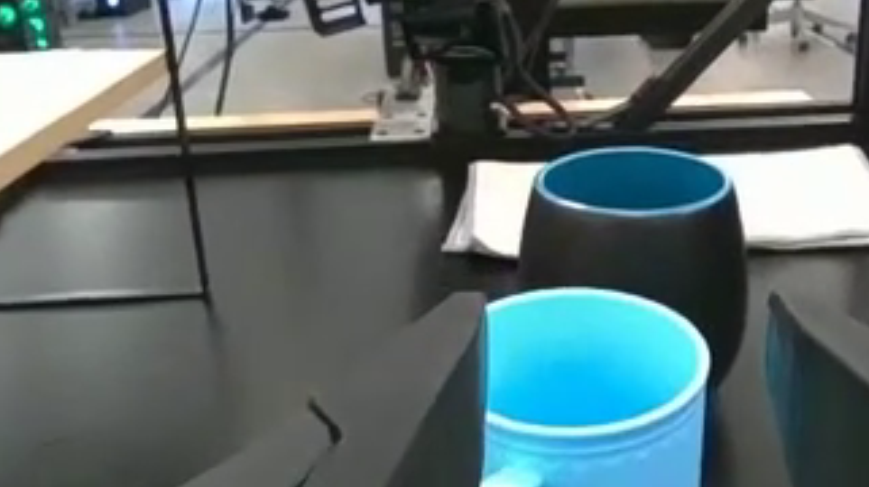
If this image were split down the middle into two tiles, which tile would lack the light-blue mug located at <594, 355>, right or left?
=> Left
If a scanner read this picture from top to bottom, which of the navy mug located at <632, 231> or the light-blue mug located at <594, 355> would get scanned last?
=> The light-blue mug
